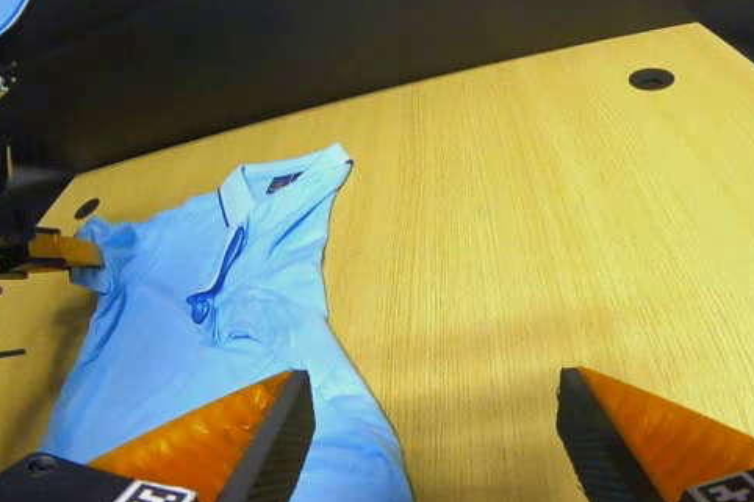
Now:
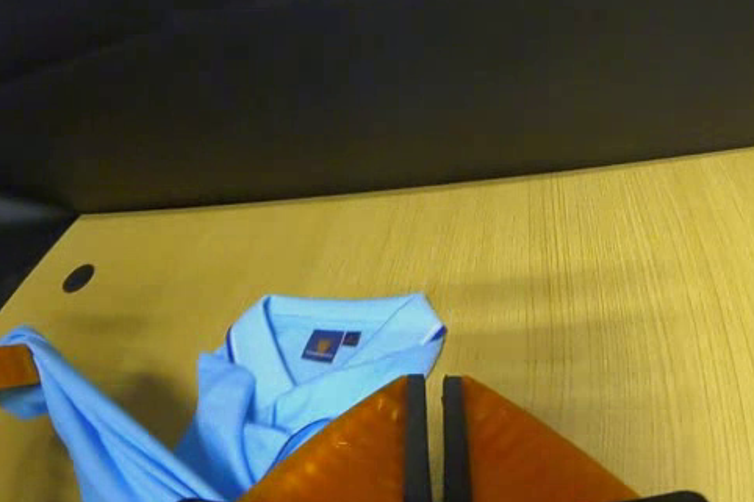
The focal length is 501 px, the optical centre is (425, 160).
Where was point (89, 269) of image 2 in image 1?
[95, 201]
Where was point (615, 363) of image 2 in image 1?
[446, 159]
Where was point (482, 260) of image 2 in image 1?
[372, 127]
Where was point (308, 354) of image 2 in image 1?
[270, 190]
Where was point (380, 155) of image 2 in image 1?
[306, 76]
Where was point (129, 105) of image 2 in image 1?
[140, 59]
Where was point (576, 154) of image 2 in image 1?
[427, 64]
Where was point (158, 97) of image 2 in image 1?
[162, 51]
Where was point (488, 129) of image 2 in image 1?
[369, 51]
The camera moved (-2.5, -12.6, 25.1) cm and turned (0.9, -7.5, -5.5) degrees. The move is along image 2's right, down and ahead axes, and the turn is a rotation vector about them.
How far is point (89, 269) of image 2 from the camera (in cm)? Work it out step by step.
Same point in image 1: (95, 201)
Lens distortion: too large to triangulate
Depth: about 49.9 cm
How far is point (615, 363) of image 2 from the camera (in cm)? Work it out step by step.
Same point in image 1: (446, 159)
Lens distortion: too large to triangulate
Depth: about 26.3 cm
